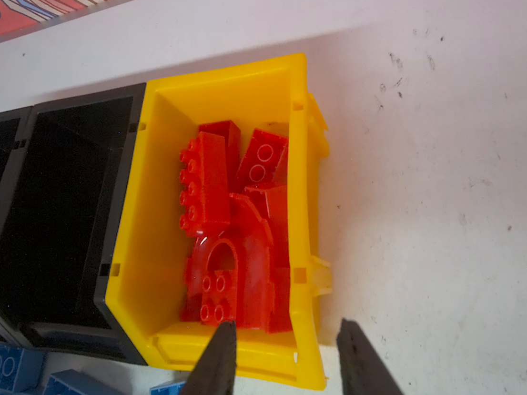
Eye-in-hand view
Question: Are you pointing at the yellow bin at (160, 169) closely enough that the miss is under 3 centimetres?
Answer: no

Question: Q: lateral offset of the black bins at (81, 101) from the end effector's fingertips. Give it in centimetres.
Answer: left 15.6

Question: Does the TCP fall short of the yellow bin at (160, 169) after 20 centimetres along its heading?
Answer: no

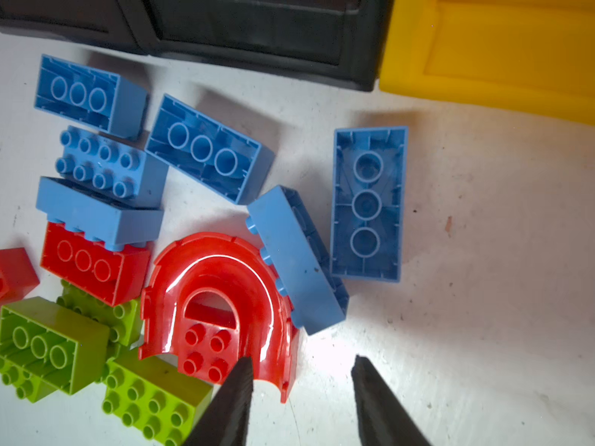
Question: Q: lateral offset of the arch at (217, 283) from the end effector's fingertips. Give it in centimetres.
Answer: left 4.4

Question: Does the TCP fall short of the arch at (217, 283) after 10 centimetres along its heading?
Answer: no

